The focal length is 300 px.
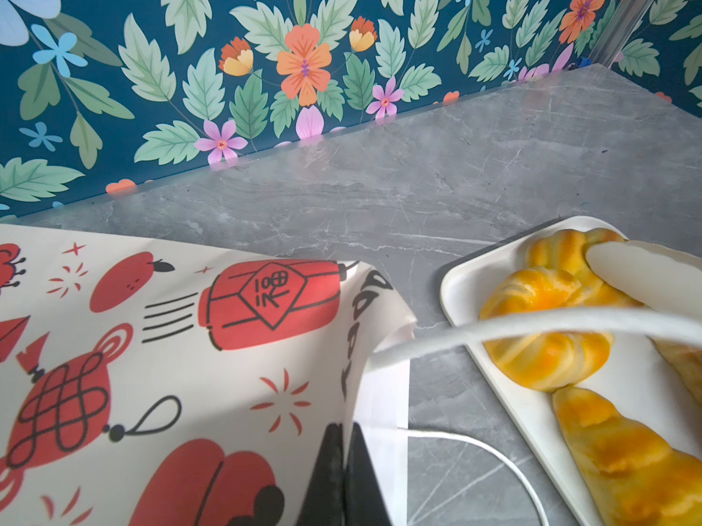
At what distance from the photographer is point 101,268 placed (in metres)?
0.24

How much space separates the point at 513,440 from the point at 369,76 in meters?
0.43

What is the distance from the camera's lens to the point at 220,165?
1.272 feet

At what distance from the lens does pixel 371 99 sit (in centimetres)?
45.0

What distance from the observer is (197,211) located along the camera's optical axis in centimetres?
33.6

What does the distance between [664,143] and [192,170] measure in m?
0.65

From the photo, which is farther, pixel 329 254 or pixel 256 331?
pixel 329 254

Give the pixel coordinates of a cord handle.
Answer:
(586, 320)

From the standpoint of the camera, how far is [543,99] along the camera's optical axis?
498mm

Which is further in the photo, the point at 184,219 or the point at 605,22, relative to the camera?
the point at 605,22

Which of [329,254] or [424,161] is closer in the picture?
[329,254]

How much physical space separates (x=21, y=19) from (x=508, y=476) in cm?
50.8

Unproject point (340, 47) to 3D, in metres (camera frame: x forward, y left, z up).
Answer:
(0.382, 0.014, 0.252)

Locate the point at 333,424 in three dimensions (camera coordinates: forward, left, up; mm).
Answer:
(94, 6, -48)

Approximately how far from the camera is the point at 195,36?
311mm

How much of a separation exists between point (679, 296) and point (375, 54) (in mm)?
393

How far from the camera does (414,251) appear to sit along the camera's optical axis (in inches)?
12.47

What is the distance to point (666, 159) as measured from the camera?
42.1 cm
